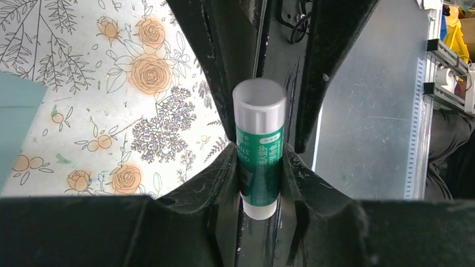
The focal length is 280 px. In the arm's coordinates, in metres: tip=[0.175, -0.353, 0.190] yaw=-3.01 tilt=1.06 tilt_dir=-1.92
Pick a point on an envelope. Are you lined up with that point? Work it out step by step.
Envelope: at (14, 94)
Where the gripper would land, going straight down: (151, 134)
Offset right in the picture ≈ -0.106 m
Offset up in the picture ≈ 0.035 m
Picture right, in the arm's axes = (cos(yaw), sin(yaw)) = (cos(-3.01), sin(-3.01)) = (-0.991, -0.131)
Picture up, in the arm's axes = (-sin(yaw), cos(yaw)) = (0.131, -0.991)
Move = offset right × picture right + offset up × picture up = -0.106 × (-0.991, -0.131) + 0.035 × (0.131, -0.991) = (0.110, -0.021) m
Goal = tip + move = (0.175, -0.353) + (0.110, -0.021) = (0.285, -0.374) m
Distance to move = √(0.110² + (-0.021)²) = 0.112 m
Lined up (within 0.02 m)? 0.112 ≥ 0.02, so no
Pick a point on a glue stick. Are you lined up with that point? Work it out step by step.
Glue stick: at (259, 96)
Where the gripper would land, going straight down: (151, 134)
Offset right in the picture ≈ -0.030 m, ignoring height (the point only appears right of the landing spot because of the viewpoint)
Offset up in the picture ≈ 0.024 m
Picture right, in the arm's axes = (cos(yaw), sin(yaw)) = (cos(-3.01), sin(-3.01)) = (-0.991, -0.131)
Picture up, in the arm's axes = (-sin(yaw), cos(yaw)) = (0.131, -0.991)
Move = offset right × picture right + offset up × picture up = -0.030 × (-0.991, -0.131) + 0.024 × (0.131, -0.991) = (0.033, -0.020) m
Goal = tip + move = (0.175, -0.353) + (0.033, -0.020) = (0.208, -0.373) m
Distance to move = √(0.033² + (-0.020)²) = 0.039 m
Lined up (within 0.02 m)? 0.039 ≥ 0.02, so no
